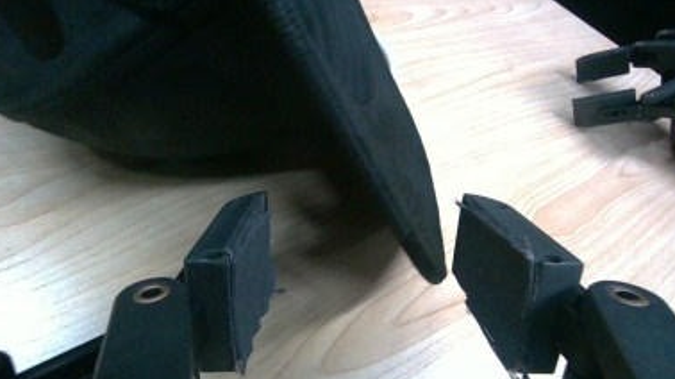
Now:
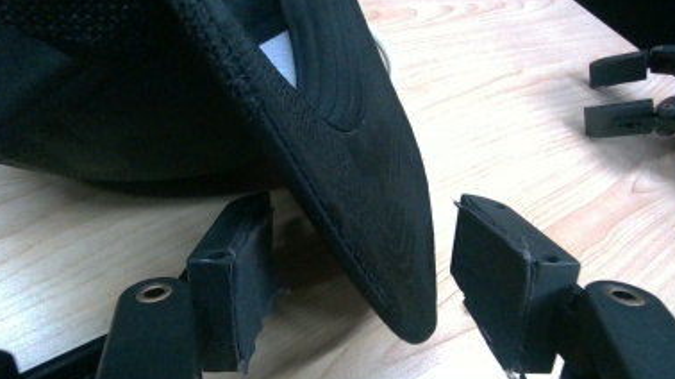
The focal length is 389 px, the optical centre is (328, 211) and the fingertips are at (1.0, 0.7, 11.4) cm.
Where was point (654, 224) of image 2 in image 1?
[642, 204]
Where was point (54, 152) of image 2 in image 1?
[113, 115]
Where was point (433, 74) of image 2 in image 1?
[429, 70]
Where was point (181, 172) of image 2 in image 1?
[211, 147]
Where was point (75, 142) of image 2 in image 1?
[133, 104]
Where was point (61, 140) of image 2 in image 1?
[121, 102]
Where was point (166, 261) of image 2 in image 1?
[193, 235]
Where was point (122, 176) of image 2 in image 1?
[159, 150]
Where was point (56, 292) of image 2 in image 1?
[96, 260]
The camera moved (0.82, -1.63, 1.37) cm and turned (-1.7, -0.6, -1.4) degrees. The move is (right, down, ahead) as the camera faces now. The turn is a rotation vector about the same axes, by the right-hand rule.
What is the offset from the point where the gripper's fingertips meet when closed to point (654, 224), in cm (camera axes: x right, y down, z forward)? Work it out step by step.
Same point in image 1: (642, 204)
Lens distortion: small
Without the rotation = (642, 204) rotated by (1.7, 0.6, 1.4) degrees = (649, 200)
Disparity in y = 200 - 224 = -24 px
Pixels from centre = 200 - 211 = -11 px
Depth = (focal length * move down - pixels from centre * move ahead) / disparity = (389 * (-1.63) - (-11) * 1.37) / (-24) = (-634.07 - (-15.07)) / (-24) = -619 / (-24) = 25.8 cm
Right of the camera: about 21.9 cm
Down from the camera: about 0.9 cm
Offset = (right, down, depth) - fingertips = (21.9, 0.9, 25.8) - (1.0, 0.7, 11.4) = (20.9, 0.2, 14.4) cm
Would the fingertips close on that exact spot? no
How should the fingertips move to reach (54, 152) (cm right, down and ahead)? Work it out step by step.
Same point in image 1: (113, 115)
Lens distortion: small
Without the rotation = (113, 115) rotated by (1.7, 0.6, 1.4) degrees = (119, 98)
Disparity in x = 119 - 54 = 65 px
Pixels from centre = 119 - 328 = -209 px
Depth = (focal length * move right - pixels from centre * move ahead) / disparity = (389 * 0.82 - (-209) * 1.37) / 65 = (318.98 - (-286.33)) / 65 = 605.31 / 65 = 9.3 cm
Right of the camera = (x - centre x) * depth / focal length = (54 - 328) * 9.3 / 389 = -6.6 cm
Down from the camera = (y - centre y) * depth / focal length = (152 - 211) * 9.3 / 389 = -1.4 cm
Offset = (right, down, depth) - fingertips = (-6.6, -1.4, 9.3) - (1.0, 0.7, 11.4) = (-7.6, -2.1, -2.1) cm
Would the fingertips close on that exact spot? no
